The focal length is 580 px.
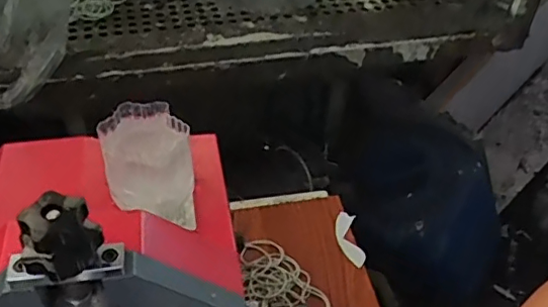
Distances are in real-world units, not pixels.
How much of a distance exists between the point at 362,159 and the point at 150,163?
0.97 meters

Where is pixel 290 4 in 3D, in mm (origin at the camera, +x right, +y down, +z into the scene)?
(28, -247, 954)

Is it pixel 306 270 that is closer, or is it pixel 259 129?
pixel 306 270

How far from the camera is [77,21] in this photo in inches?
36.64

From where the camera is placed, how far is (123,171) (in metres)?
0.48

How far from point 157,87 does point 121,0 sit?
0.744ft

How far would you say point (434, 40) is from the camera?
0.93 m

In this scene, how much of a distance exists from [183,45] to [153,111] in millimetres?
396

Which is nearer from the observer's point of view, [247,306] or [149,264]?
[149,264]

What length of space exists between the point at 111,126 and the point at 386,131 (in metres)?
0.90

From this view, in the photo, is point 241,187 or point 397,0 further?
point 241,187

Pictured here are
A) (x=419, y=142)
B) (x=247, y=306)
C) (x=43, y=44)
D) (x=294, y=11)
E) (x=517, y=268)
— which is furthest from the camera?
(x=517, y=268)

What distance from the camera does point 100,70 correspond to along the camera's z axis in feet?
2.70

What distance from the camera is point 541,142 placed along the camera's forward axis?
158.4 centimetres

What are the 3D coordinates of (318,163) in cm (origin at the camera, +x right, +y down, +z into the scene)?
(10.1, 2.2, 130.0)

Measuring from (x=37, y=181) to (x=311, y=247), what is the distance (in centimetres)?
33.4

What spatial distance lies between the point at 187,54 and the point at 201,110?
0.33 meters

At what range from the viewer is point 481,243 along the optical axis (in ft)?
4.66

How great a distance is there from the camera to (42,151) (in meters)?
0.54

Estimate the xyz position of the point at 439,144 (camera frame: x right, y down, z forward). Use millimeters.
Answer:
(360, -19, 1258)

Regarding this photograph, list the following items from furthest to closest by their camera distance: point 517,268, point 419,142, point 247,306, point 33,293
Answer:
point 517,268, point 419,142, point 247,306, point 33,293

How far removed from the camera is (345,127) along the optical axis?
1.35m

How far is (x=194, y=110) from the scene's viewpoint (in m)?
1.20
